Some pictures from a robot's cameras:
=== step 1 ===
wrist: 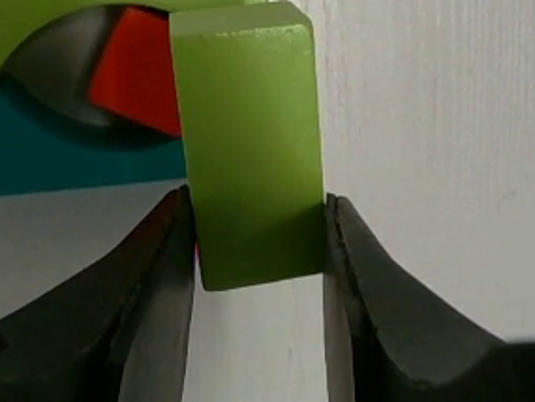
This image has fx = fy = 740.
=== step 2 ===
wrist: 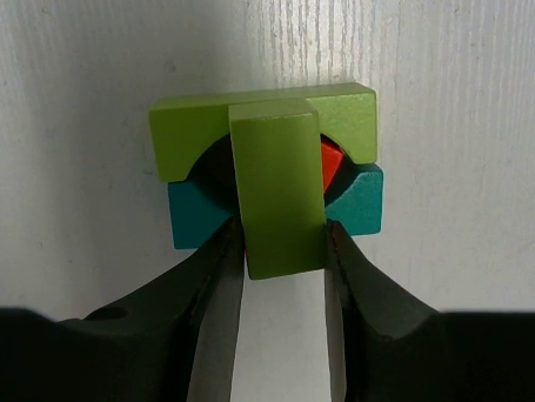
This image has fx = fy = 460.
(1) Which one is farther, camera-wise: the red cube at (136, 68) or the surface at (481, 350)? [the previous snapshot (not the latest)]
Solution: The red cube at (136, 68) sits farther back.
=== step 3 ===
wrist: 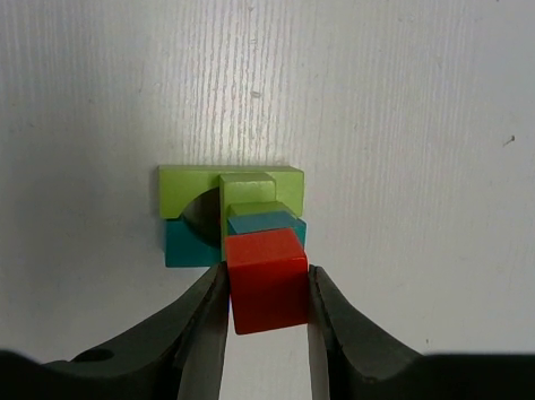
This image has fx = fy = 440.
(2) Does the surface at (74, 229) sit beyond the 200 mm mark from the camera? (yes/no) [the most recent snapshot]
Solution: yes
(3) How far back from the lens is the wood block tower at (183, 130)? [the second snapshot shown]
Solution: That's 151 mm.
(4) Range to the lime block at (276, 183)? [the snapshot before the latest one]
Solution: 134 mm.
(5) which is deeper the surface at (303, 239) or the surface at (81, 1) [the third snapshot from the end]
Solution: The surface at (81, 1) is further.
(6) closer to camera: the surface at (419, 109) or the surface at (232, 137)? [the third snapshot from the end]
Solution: The surface at (232, 137) is closer.
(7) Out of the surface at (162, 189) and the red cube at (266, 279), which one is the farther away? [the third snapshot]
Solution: I think the surface at (162, 189).
